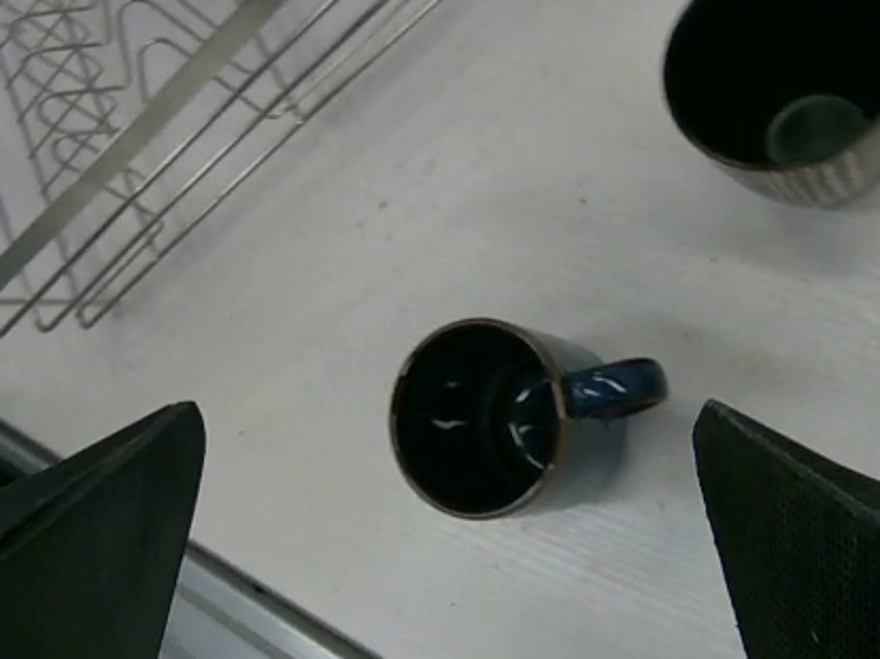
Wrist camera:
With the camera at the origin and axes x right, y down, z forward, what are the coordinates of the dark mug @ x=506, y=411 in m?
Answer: (0.022, 0.044, 0.323)
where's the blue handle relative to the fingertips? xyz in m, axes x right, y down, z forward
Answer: (0.054, 0.010, 0.101)
